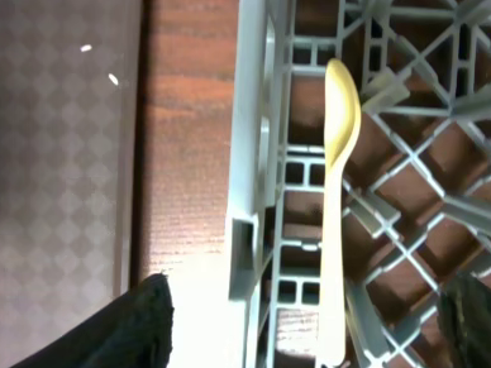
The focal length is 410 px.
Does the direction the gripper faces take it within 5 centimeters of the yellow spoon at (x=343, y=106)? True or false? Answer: true
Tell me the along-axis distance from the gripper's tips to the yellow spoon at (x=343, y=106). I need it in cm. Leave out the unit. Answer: 12.8
